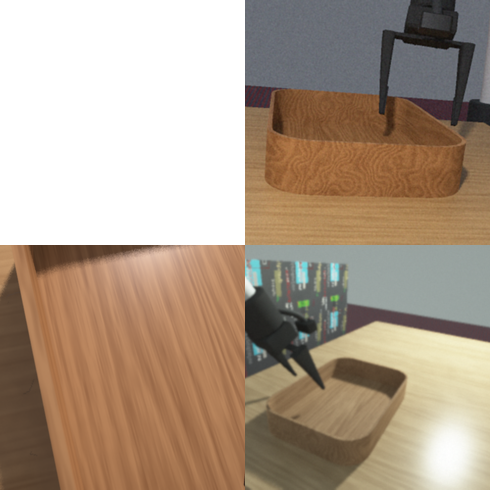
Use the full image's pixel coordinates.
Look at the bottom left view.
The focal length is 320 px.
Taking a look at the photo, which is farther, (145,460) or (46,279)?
(46,279)

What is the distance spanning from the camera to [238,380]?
6.82 inches

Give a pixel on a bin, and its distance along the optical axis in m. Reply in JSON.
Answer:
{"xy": [179, 362], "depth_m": 0.173}

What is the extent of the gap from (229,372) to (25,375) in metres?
0.11

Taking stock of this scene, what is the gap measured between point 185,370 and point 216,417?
0.03 m

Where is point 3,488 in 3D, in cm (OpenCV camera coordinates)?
(-5.7, 5.8, 15.1)

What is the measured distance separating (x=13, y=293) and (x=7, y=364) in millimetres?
42

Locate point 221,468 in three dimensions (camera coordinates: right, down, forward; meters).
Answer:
(0.049, 0.050, 0.160)

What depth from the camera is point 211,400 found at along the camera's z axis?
16.9cm

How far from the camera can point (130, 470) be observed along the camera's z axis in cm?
15.6

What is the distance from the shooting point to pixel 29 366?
16.8 cm

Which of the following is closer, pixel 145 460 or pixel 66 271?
pixel 145 460

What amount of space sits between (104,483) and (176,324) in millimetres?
92

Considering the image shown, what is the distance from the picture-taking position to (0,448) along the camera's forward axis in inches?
6.12

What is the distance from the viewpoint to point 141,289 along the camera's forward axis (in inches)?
7.20

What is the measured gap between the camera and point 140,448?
0.16 metres

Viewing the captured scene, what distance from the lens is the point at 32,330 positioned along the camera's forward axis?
115mm
